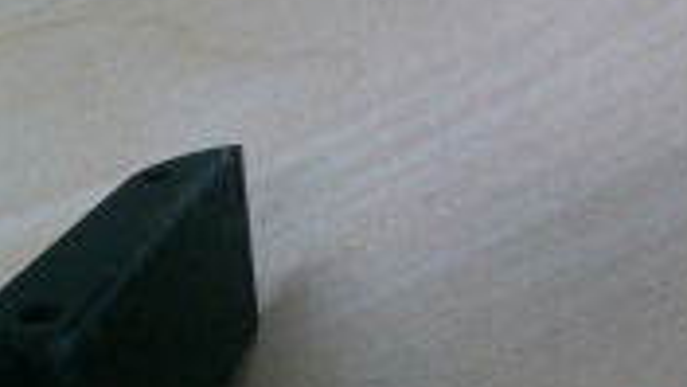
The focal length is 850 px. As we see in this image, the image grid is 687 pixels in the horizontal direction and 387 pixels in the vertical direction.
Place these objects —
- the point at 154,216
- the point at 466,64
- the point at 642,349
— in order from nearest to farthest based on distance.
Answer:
the point at 154,216
the point at 642,349
the point at 466,64

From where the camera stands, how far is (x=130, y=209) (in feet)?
0.267

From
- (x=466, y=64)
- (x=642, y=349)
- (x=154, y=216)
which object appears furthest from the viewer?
(x=466, y=64)

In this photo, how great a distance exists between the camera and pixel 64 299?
0.069 meters

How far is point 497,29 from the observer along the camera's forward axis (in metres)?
0.123

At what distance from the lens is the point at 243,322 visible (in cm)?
10.0

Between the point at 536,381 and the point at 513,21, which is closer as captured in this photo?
the point at 536,381

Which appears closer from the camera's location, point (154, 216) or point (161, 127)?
point (154, 216)

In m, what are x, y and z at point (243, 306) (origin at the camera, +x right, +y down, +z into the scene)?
(-0.010, 0.012, 0.098)

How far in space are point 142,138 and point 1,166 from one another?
19 millimetres

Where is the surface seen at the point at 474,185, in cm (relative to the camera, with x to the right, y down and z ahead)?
(1.8, -0.1, 11.3)

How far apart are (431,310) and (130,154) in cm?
4.8

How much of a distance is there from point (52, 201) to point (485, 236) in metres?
0.059

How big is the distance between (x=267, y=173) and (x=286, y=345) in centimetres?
2.4

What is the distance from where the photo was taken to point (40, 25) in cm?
13.8

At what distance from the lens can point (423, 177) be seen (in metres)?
0.115

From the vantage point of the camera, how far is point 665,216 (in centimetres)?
10.6

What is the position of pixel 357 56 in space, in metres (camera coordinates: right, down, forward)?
(0.002, -0.020, 0.125)

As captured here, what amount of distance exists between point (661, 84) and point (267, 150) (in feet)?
0.184

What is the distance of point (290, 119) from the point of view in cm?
12.3

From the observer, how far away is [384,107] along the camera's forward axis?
0.396 ft
